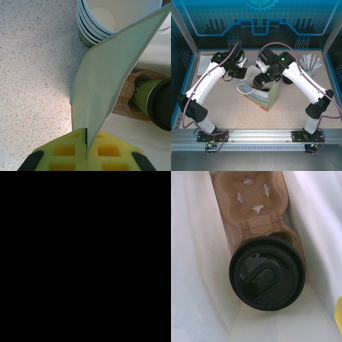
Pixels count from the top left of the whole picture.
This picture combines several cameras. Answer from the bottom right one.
- Would the hand remain short of the takeout coffee at (267, 273) following a 7.2 centimeters forward move along its axis? Write 1 for yes and 0 for no.
- 1
- Would the hand remain short of the brown moulded-pulp carrier at (248, 191) following a 40 centimeters forward move along its axis? Write 1 for yes and 0 for no.
- 0
- Horizontal alignment with the brown moulded-pulp carrier at (248, 191) requires moving which way, left or right?
- Right
- To grab the takeout coffee at (267, 273), do I steer left or right?
- Right
